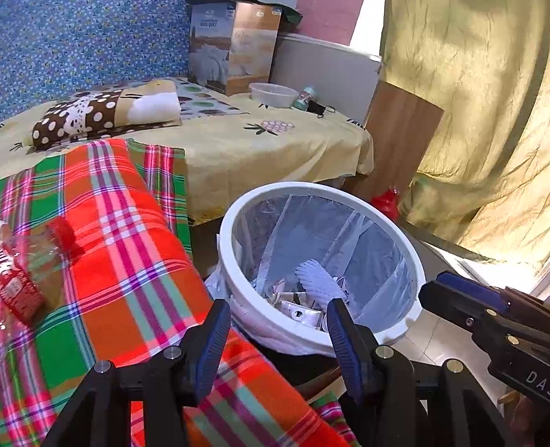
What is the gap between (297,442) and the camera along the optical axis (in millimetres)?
109

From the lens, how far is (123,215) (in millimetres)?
218

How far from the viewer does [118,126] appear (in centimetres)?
55.5

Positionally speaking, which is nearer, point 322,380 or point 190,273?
point 190,273

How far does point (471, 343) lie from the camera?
2.494ft

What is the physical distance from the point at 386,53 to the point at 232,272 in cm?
112.9

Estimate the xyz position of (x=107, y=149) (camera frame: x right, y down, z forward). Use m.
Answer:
(-0.271, -0.125, 0.324)

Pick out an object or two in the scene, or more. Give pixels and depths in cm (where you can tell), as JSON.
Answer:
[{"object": "crushed clear bottle", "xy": [13, 280]}, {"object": "white round bin", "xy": [316, 188], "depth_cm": 35.1}, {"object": "yellow curtain", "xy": [505, 119]}, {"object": "plaid blanket", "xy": [122, 264], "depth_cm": 18.1}]

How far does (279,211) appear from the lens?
1.153 feet

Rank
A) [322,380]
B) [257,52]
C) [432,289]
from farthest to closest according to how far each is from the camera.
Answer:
[257,52] > [322,380] > [432,289]

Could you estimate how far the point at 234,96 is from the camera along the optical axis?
3.443 ft

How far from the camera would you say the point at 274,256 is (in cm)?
38.6

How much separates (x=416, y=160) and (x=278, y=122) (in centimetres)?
56.9

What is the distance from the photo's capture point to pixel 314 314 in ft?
0.896

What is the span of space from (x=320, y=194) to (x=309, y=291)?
0.141 meters

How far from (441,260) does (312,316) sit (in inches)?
39.28

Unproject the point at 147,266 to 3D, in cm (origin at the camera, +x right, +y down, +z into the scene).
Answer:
(-10.6, 3.5, 18.6)
